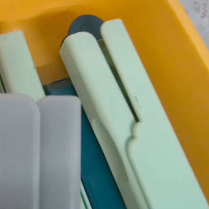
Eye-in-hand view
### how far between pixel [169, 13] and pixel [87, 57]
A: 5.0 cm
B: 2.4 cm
A

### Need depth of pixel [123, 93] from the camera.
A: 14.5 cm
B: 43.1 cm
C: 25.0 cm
A

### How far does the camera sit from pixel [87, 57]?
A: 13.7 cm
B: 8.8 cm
A

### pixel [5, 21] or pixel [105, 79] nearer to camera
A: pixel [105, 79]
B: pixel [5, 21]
A

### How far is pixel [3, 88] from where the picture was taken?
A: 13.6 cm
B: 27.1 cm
A

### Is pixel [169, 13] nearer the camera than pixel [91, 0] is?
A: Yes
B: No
A

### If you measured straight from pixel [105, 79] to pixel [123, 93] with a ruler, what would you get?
1.3 cm.

